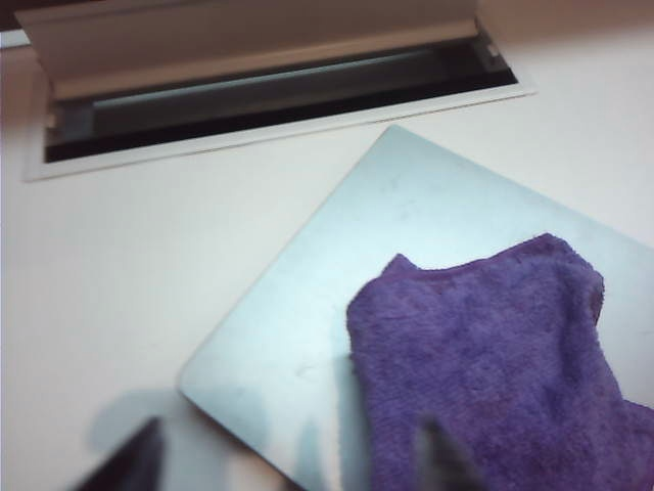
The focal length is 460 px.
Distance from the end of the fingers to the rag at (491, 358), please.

I estimate 13.4 centimetres.

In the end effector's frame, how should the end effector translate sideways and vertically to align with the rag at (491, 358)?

Shift 7.6 centimetres to the right and 6.2 centimetres down.

